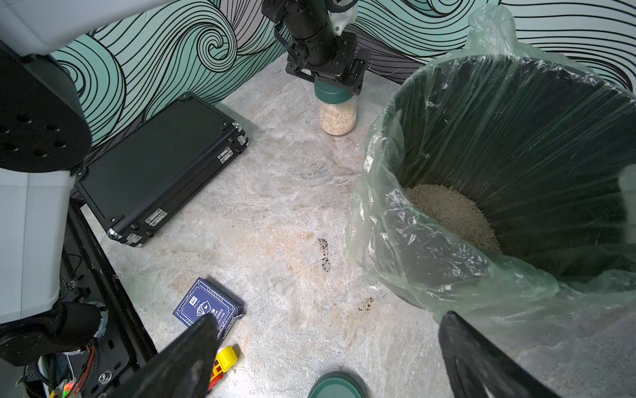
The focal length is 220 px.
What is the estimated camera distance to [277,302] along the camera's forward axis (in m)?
0.360

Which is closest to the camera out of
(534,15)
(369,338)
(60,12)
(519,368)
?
(519,368)

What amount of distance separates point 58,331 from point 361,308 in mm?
417

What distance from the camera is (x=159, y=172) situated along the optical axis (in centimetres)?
44.0

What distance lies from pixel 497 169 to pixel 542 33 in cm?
26.6

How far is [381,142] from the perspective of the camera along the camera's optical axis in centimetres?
17.3

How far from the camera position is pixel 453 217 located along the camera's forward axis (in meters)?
0.357

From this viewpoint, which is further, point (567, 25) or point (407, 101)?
point (567, 25)

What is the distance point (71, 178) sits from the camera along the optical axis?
21.8 cm

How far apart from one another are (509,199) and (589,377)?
23.3 centimetres

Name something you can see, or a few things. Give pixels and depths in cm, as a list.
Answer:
- black bin (516,121): 23.9 cm
- blue card box (206,306): 34.9 cm
- black case (158,165): 44.8 cm

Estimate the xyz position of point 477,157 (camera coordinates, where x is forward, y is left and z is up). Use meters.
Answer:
(0.297, -0.204, 0.048)

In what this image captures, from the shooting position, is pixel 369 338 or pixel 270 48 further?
pixel 270 48

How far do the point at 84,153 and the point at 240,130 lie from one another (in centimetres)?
30.1

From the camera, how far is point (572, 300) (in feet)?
0.480

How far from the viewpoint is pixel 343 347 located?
0.326m

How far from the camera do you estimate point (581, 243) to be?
0.732 ft

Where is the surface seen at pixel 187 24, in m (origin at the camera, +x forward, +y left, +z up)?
(0.489, 0.300, 0.353)
